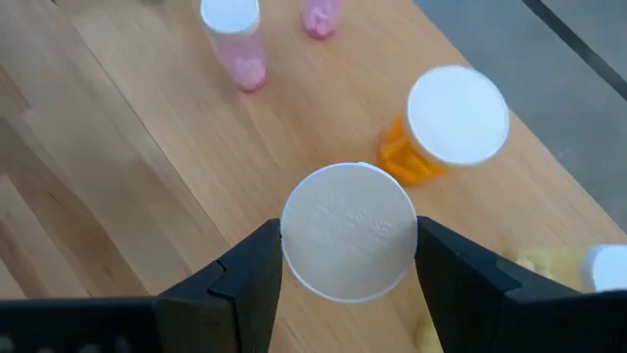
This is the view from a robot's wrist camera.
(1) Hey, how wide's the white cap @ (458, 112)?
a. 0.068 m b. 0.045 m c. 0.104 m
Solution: b. 0.045 m
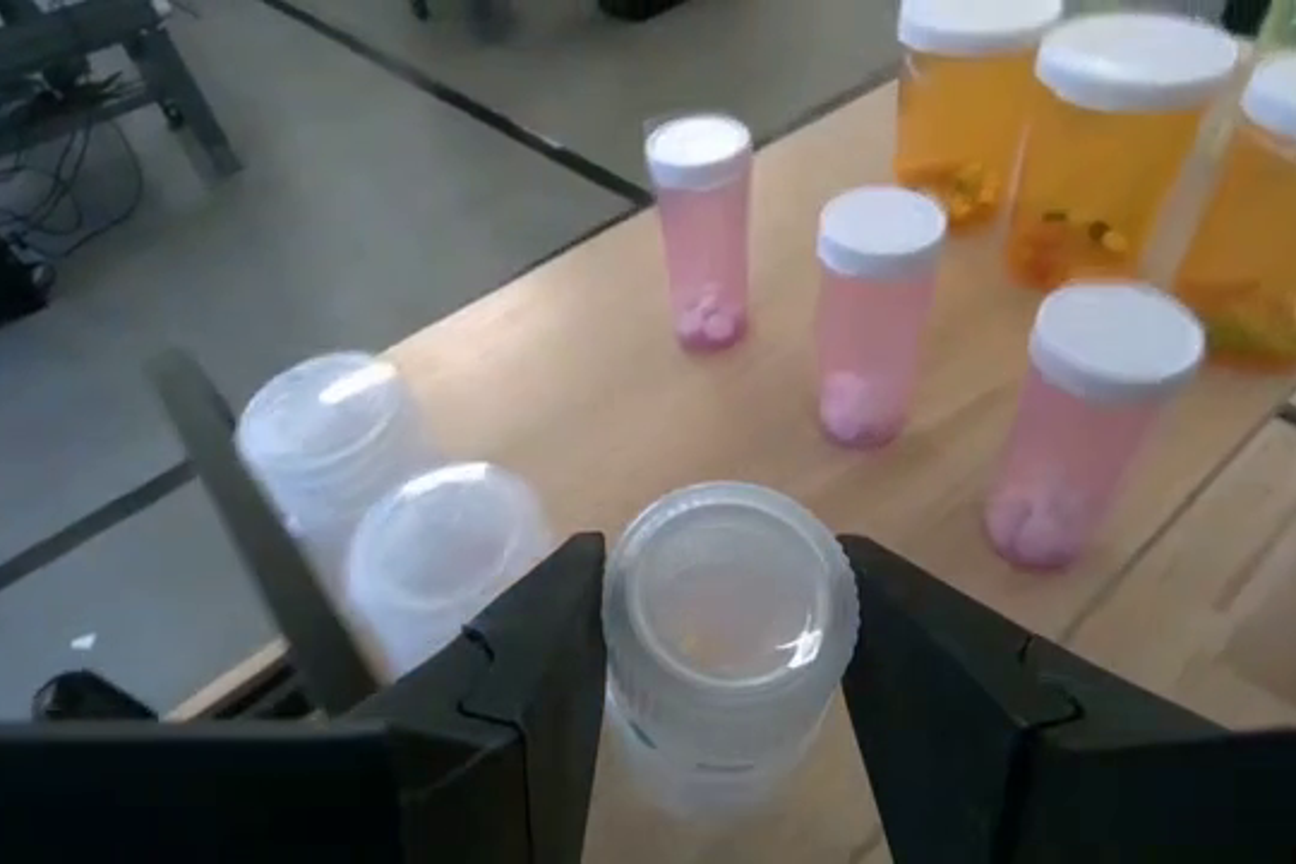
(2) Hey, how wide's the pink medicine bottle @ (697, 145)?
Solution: 0.023 m.
